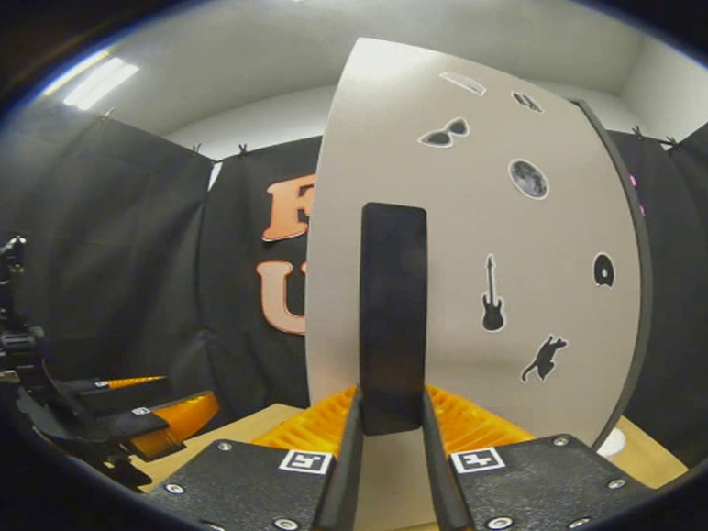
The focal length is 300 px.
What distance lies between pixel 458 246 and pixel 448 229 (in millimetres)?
14

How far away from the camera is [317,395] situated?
15.0 centimetres

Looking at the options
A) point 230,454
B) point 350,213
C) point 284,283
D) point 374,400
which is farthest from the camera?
point 284,283

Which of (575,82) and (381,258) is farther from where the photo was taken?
(575,82)

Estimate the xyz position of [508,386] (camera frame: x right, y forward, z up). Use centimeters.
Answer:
(11.2, 17.6, -10.1)

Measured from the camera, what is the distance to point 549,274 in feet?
0.64

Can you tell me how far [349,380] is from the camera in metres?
0.15

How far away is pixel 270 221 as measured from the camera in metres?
1.05

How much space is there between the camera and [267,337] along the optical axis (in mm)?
953

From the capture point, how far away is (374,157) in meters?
0.19

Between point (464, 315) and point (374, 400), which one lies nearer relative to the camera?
point (374, 400)

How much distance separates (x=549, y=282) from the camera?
0.633 ft

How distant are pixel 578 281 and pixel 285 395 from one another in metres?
0.97

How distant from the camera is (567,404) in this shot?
6.96 inches

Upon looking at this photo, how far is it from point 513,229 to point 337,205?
0.13 metres

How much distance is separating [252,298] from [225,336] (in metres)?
0.21

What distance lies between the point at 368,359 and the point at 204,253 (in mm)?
1145

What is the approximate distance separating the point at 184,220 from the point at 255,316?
0.55 meters

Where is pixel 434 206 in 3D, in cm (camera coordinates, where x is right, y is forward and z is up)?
(5.3, 18.8, 4.5)

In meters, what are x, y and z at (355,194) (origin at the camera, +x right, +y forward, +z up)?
(0.000, 0.181, 0.051)

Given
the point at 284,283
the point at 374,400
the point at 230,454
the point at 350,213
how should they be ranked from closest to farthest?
the point at 230,454 < the point at 374,400 < the point at 350,213 < the point at 284,283

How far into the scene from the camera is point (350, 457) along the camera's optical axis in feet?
0.25
